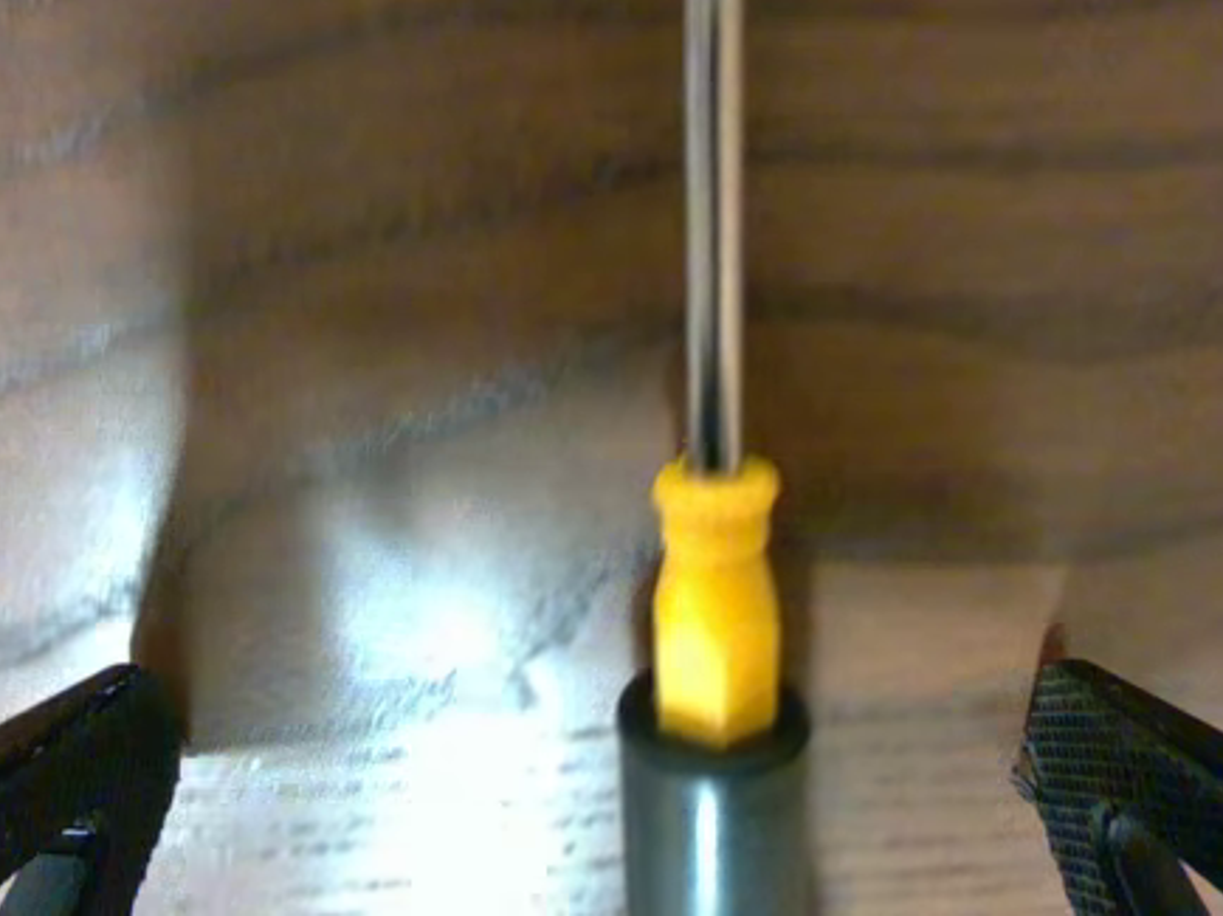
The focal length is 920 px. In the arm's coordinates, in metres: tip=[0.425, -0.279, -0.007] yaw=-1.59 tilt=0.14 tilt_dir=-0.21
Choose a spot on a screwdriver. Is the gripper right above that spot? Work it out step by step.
Screwdriver: pixel (717, 604)
Spot straight below the gripper: (581, 727)
Gap right in the picture ≈ 0.012 m
Gap up in the picture ≈ 0.021 m
Picture right, in the arm's axes = (cos(yaw), sin(yaw)) = (cos(-1.59), sin(-1.59)) = (-0.019, -1.000)
Picture up, in the arm's axes = (-sin(yaw), cos(yaw)) = (1.000, -0.019)
Move = gap right × picture right + gap up × picture up = 0.012 × (-0.019, -1.000) + 0.021 × (1.000, -0.019) = (0.021, -0.012) m
Goal = tip + move = (0.425, -0.279) + (0.021, -0.012) = (0.446, -0.291) m
Distance to move = √(0.021² + (-0.012)²) = 0.024 m
Lined up (within 0.02 m)? 0.024 ≥ 0.02, so no
